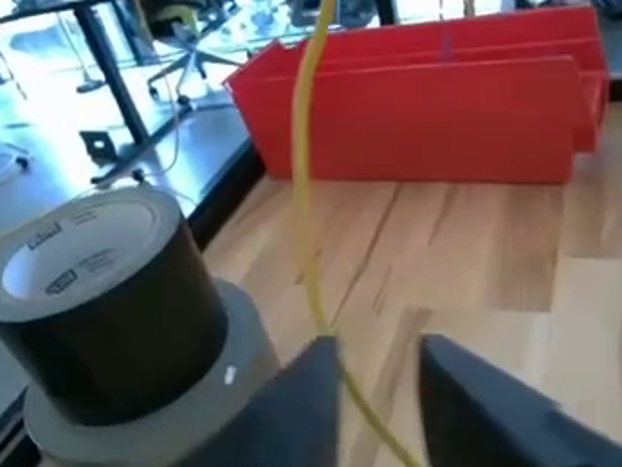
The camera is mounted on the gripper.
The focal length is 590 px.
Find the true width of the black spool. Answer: approximately 9.7 centimetres
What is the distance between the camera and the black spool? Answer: approximately 25.2 centimetres
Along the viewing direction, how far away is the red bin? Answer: approximately 42.8 centimetres
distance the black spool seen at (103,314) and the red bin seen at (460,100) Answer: approximately 30.2 centimetres
